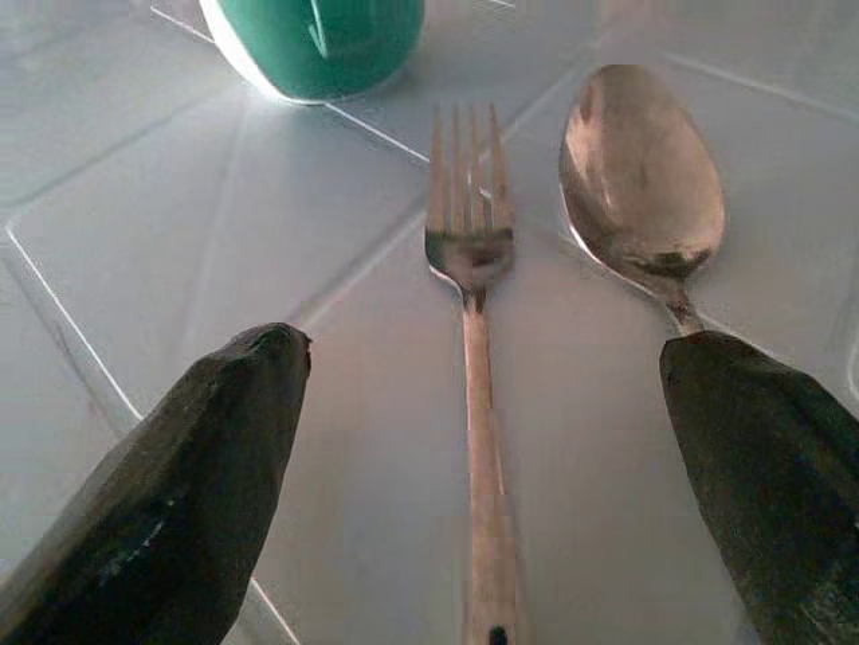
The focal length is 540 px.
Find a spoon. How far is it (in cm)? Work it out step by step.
Position in the image: (642, 175)
Endpoints: (571, 218), (720, 183)
Apparent span = √((720 - 571)² + (218 - 183)²) = 153 px
Actual span ≈ 3.8 cm
Distance from the camera = focal length · actual span / apparent span = 540 · 3.8 / 153 = 13.4 cm
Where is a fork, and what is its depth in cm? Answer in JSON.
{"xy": [467, 255], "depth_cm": 14.0}
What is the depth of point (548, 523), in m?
0.095
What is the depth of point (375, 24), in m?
0.160
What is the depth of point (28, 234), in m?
0.158
